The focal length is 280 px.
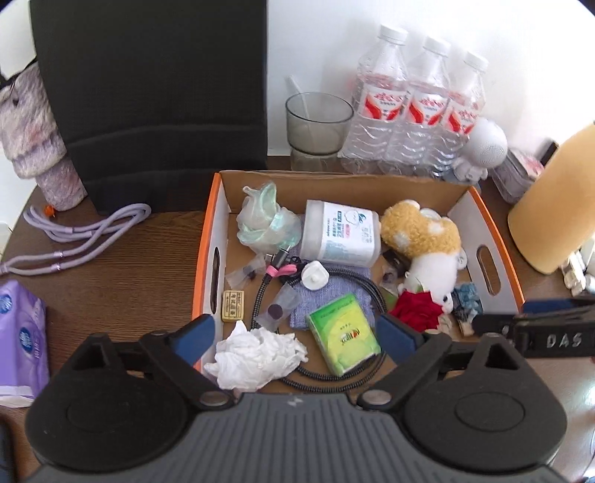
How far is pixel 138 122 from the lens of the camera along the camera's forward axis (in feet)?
0.762

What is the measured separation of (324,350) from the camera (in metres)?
0.239

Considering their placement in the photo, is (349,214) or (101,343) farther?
(349,214)

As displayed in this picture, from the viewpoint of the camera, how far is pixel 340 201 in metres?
0.330

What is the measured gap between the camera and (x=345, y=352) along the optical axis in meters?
0.238

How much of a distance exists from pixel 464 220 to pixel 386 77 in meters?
0.212

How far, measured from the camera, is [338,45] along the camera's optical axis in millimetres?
273

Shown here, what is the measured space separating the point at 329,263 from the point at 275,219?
7.8 centimetres

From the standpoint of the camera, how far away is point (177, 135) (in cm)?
25.3

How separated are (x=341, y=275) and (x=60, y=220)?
43.1cm

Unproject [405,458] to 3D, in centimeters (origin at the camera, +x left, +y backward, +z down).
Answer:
(-2.1, -3.8, 3.9)

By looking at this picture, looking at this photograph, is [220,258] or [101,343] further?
[220,258]

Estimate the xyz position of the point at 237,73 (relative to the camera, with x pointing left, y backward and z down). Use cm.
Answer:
(5.1, -20.2, -15.2)

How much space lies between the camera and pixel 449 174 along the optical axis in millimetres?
417

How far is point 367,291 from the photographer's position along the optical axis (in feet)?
0.942

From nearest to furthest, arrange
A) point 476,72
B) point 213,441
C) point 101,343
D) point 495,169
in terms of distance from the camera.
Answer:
point 213,441 → point 101,343 → point 476,72 → point 495,169

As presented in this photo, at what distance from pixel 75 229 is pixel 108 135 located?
152 mm

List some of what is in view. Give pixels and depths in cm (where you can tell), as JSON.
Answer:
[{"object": "white bottle", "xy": [340, 232], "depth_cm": 28.4}, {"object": "crumpled white tissue", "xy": [257, 354], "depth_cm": 21.4}, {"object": "purple tissue pack", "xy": [20, 334]}, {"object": "green tissue pack", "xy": [343, 332], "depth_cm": 24.3}, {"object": "orange-edged cardboard box", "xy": [203, 260], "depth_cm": 22.9}, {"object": "glass", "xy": [318, 124]}]
